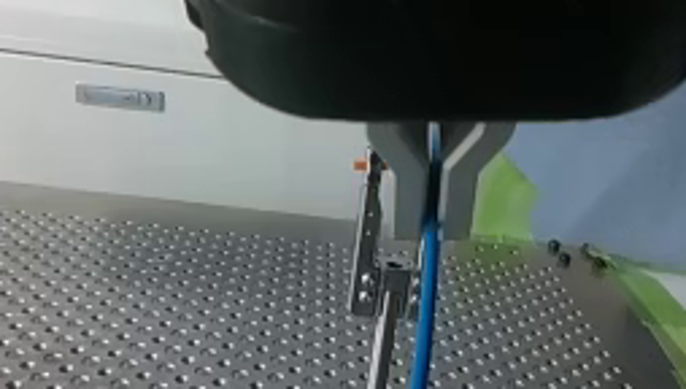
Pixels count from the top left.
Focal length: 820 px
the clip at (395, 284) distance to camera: 30.4 cm
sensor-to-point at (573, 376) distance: 49.9 cm
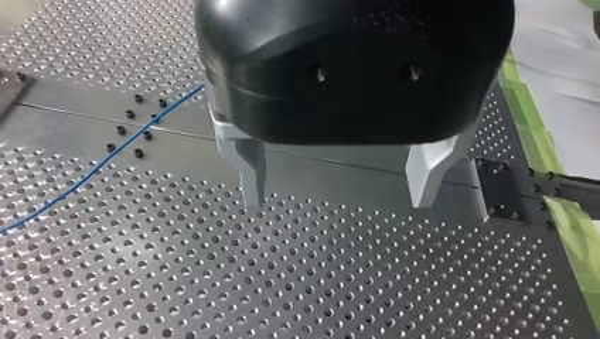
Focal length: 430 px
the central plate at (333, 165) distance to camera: 53.3 cm
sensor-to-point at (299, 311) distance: 40.4 cm
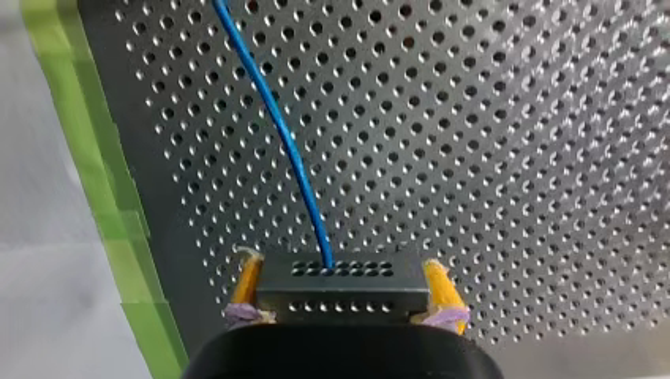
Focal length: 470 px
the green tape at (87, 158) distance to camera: 37.5 cm
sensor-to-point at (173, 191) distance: 38.4 cm
